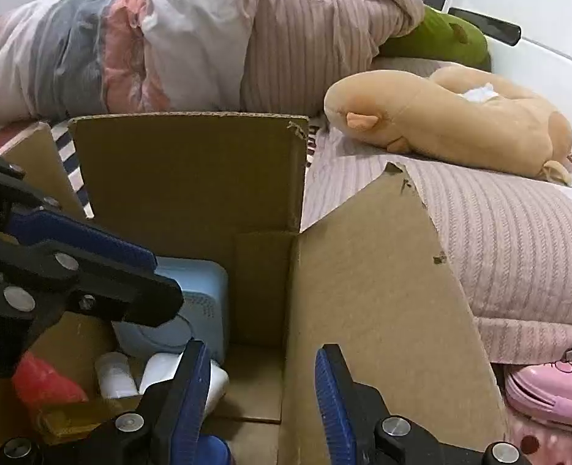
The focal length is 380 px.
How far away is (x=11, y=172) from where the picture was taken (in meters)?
0.11

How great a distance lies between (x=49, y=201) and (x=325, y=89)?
1.798 ft

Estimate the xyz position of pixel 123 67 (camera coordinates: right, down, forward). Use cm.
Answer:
(-26.6, -28.3, 54.7)

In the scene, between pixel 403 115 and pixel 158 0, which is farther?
pixel 158 0

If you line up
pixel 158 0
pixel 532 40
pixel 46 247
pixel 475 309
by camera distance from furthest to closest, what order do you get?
pixel 532 40
pixel 158 0
pixel 475 309
pixel 46 247

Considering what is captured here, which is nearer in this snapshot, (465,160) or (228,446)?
(228,446)

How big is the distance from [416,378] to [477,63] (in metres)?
0.87

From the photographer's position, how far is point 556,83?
52.5 centimetres

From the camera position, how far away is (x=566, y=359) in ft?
0.75

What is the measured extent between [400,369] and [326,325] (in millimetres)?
41

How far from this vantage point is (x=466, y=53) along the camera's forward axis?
68.6 centimetres

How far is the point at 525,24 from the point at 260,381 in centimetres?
88.2

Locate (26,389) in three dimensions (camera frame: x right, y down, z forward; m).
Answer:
(-0.113, 0.068, 0.125)

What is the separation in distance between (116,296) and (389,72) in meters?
0.43

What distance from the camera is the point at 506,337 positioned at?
240mm

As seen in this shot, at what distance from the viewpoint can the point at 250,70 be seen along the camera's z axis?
55.2 centimetres

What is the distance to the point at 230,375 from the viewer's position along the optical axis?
9.70 inches

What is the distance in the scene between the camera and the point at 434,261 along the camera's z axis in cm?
12.6

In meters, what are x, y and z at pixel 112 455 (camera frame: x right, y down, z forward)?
(-0.035, 0.045, 0.061)

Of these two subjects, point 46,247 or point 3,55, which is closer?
point 46,247

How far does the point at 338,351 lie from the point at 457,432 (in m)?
0.04

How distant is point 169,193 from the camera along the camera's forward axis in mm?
201

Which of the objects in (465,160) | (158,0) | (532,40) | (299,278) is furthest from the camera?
(532,40)
